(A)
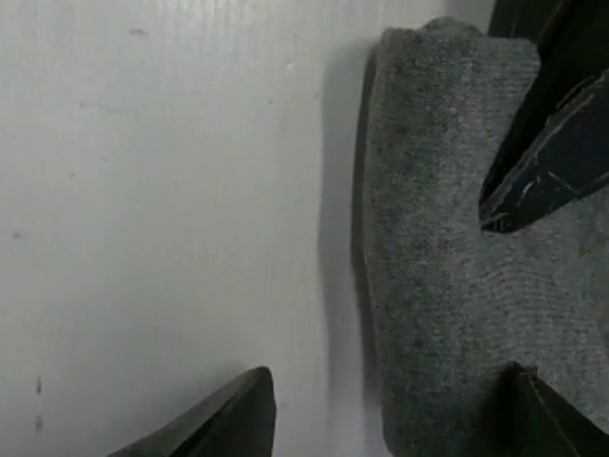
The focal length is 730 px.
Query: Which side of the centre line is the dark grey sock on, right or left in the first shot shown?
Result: Right.
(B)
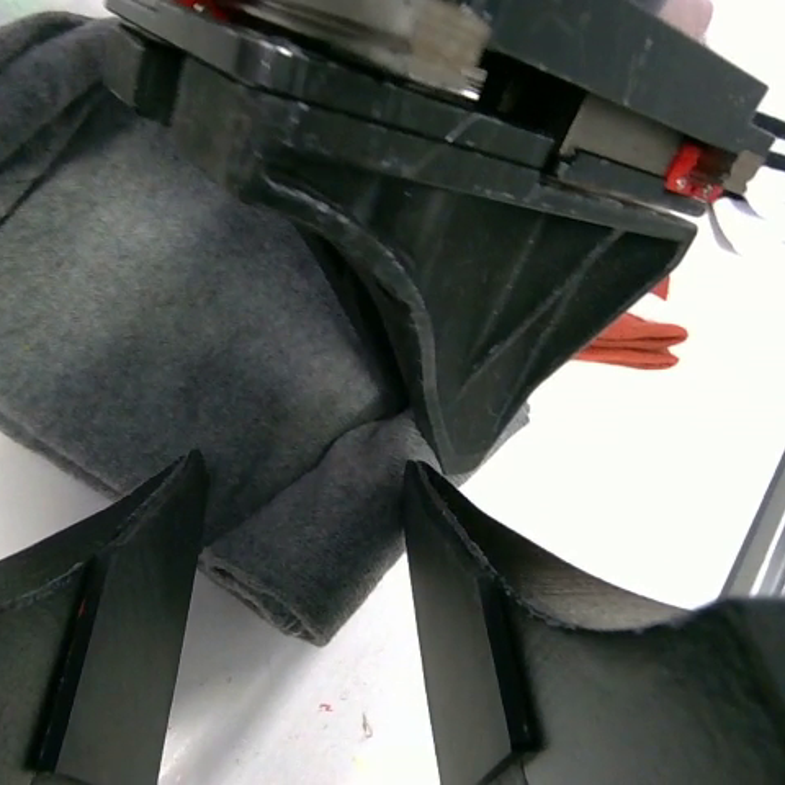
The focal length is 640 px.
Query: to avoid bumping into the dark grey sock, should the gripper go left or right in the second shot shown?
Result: Right.
